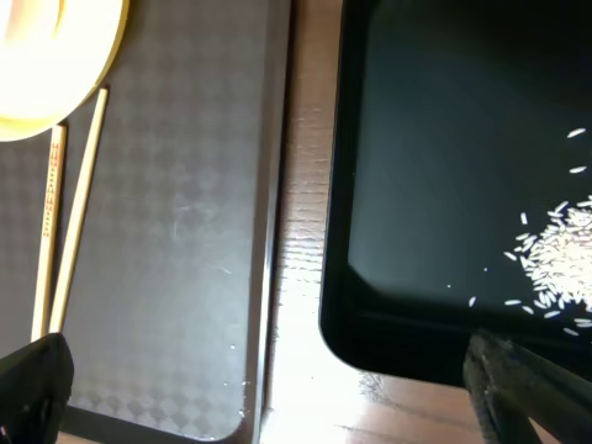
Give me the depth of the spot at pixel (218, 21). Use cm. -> 20.5 cm
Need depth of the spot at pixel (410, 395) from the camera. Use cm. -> 24.6 cm
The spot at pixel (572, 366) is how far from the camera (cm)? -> 21.2 cm
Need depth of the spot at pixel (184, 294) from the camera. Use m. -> 0.251 m
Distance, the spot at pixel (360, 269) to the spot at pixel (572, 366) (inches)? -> 4.5 in
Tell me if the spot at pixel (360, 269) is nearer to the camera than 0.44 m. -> yes
